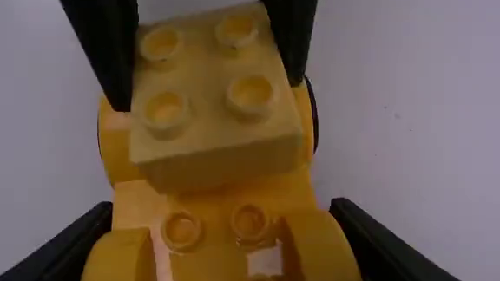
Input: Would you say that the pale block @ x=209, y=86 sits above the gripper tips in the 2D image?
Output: Yes.
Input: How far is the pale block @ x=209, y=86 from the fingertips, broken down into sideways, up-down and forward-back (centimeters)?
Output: Left 0.4 cm, up 4.2 cm, back 0.3 cm.
